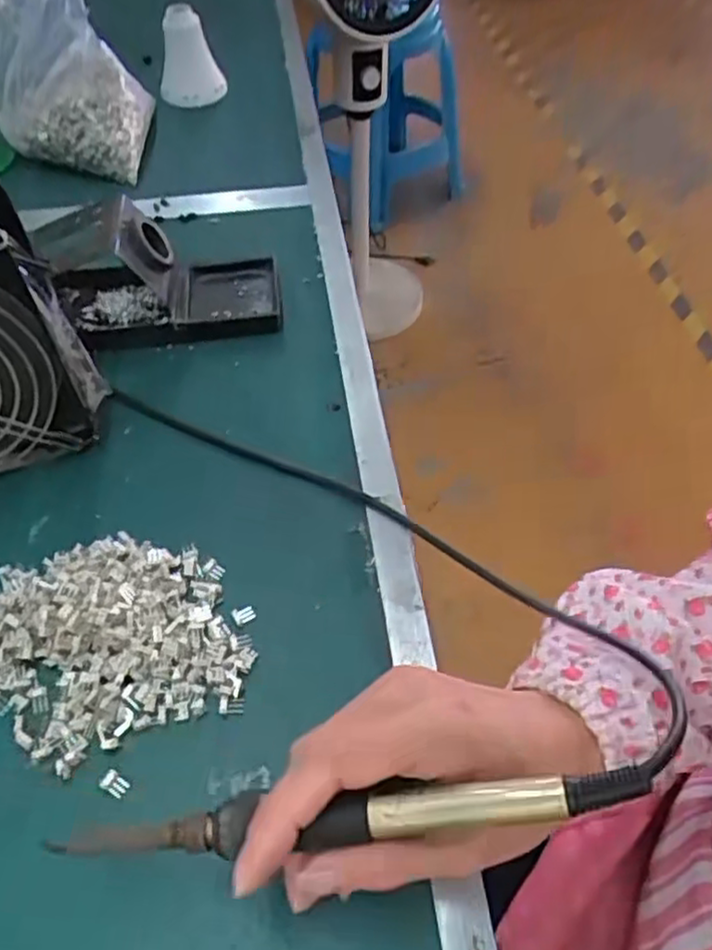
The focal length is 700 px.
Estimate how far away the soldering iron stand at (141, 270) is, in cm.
46.6
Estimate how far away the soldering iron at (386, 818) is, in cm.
23.2
